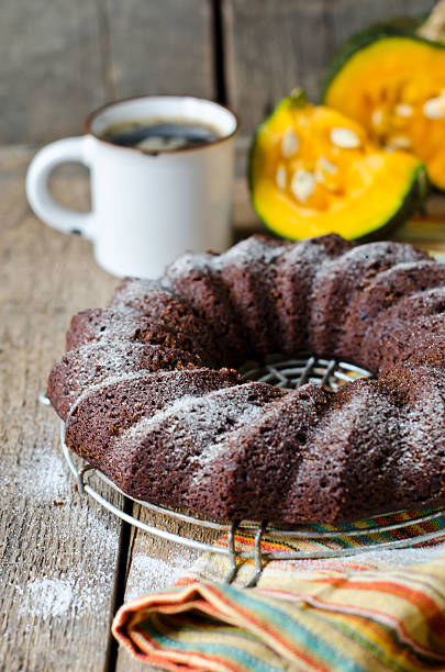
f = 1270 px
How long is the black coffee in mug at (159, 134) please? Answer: Around 6.7 centimetres, longest side.
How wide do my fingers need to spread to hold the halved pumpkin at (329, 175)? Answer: Roughly 9.9 centimetres.
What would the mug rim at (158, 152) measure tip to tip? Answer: 8.6 centimetres.
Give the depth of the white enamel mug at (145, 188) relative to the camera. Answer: That's 67.7 centimetres.
